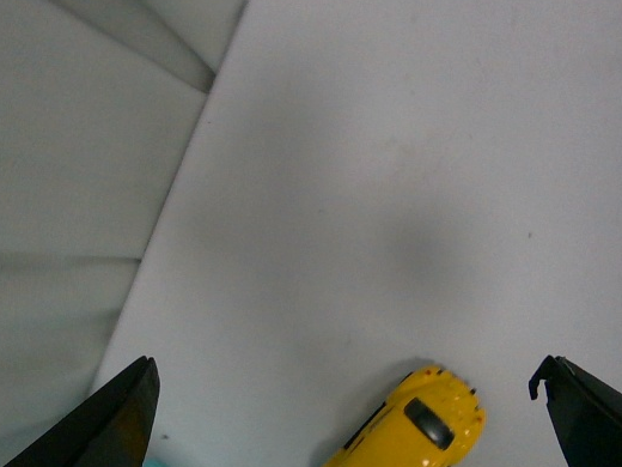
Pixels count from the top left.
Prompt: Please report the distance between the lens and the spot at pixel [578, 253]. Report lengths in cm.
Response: 24

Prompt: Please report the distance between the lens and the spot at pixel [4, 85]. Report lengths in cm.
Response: 20

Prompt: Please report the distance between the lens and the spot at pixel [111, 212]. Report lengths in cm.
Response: 29

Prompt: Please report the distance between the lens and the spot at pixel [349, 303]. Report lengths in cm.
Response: 28

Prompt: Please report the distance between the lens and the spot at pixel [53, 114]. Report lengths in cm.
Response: 22

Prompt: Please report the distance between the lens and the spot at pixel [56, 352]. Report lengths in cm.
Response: 31

